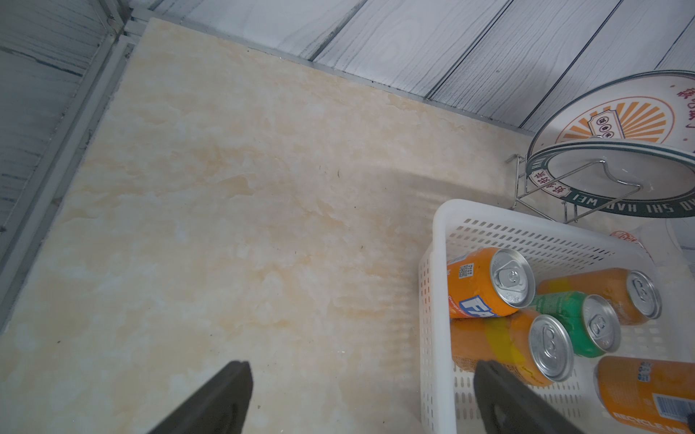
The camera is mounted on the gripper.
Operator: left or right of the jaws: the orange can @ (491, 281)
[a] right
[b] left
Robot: [a]
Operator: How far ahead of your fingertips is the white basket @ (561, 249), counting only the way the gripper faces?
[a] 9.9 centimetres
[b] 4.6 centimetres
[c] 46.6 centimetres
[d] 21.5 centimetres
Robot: [d]
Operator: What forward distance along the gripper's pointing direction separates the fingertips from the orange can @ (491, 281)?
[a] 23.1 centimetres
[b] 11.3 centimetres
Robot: [b]
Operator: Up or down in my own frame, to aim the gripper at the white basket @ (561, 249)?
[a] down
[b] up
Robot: [a]
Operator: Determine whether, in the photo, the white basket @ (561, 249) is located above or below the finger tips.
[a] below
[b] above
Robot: [b]
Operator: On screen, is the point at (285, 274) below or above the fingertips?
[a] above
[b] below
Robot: [a]
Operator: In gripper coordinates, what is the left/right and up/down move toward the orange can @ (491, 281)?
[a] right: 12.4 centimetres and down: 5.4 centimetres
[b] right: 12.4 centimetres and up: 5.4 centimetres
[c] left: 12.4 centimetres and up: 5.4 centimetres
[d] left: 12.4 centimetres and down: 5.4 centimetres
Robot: [a]
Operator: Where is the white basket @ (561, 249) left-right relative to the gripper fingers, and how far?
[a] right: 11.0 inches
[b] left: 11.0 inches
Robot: [a]
